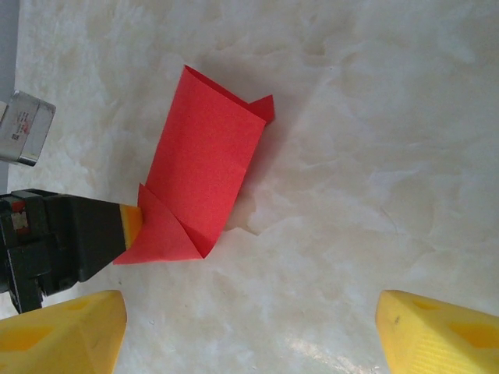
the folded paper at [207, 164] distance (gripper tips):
122 mm
